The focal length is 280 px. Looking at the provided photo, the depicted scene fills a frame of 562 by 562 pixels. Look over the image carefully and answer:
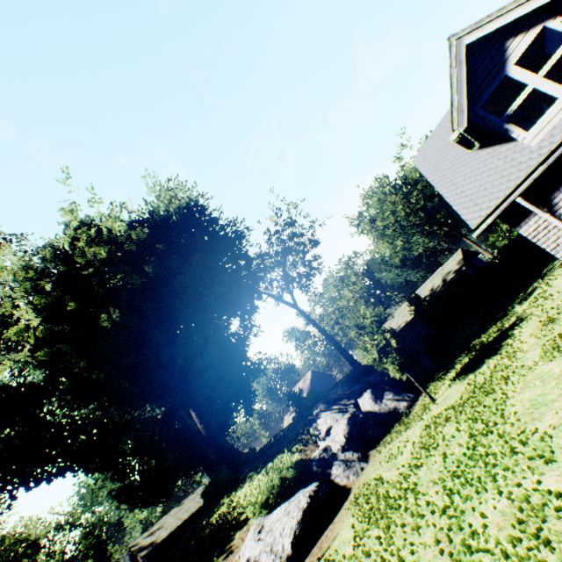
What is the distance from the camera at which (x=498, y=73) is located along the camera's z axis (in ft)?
22.6

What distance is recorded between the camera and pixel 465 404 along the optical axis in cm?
901

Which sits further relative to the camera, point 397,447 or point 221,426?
point 221,426

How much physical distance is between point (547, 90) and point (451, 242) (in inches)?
3292

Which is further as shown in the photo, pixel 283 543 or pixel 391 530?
pixel 283 543

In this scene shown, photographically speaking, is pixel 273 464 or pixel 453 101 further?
pixel 273 464

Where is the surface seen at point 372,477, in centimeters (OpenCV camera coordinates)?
(310, 664, 950)

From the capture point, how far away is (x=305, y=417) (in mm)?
18266

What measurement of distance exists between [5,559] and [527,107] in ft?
233

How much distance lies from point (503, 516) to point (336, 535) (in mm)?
5687

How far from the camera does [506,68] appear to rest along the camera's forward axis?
678 cm

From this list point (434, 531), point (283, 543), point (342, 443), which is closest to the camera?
point (434, 531)

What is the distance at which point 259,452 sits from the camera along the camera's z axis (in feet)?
67.5

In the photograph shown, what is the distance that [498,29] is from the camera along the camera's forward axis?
6.43 m

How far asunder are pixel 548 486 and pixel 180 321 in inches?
1086

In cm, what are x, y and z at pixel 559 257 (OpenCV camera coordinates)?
(664, -55, 669)

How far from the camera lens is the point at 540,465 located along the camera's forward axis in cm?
447

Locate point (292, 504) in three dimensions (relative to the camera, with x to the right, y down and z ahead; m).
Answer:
(0.43, 8.08, 10.16)

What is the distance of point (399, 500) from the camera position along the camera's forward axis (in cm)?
701

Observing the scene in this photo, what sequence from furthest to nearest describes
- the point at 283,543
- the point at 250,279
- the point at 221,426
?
the point at 221,426, the point at 250,279, the point at 283,543

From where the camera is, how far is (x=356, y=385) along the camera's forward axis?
16.7 m

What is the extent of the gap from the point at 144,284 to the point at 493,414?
2071 centimetres

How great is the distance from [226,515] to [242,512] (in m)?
1.37
